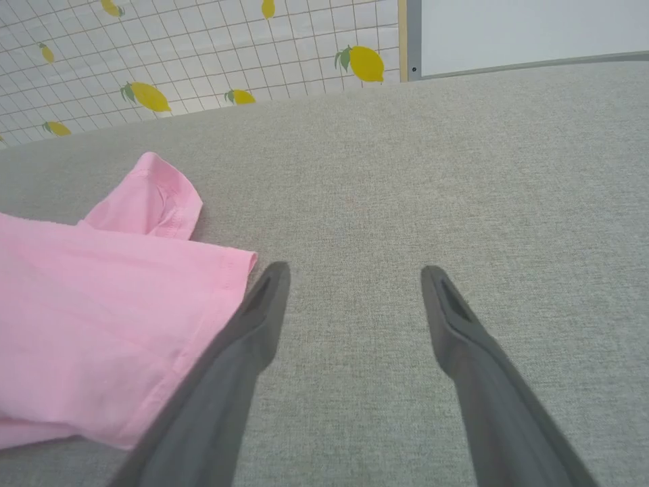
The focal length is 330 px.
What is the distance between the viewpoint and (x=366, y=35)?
2.213 feet

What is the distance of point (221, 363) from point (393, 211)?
0.562 feet

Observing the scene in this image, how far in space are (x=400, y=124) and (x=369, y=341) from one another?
7.91 inches

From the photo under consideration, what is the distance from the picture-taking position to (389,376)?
0.160 meters

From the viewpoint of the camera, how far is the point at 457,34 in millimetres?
788

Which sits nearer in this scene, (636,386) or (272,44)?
(636,386)

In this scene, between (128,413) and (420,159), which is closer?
(128,413)

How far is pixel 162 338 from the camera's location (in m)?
0.185

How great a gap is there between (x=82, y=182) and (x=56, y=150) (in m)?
0.118

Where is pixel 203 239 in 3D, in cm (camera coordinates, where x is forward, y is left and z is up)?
(23.8, 8.5, 0.3)

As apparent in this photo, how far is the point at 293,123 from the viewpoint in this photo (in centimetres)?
32.5

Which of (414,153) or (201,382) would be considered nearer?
(201,382)

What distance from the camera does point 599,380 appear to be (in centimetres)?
14.1

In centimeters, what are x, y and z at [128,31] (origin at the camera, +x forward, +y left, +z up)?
(71.1, 42.0, 45.4)

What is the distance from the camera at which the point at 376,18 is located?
0.651 m

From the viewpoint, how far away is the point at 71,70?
2.577 ft

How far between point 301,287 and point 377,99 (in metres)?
0.225

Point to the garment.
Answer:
(45, 310)
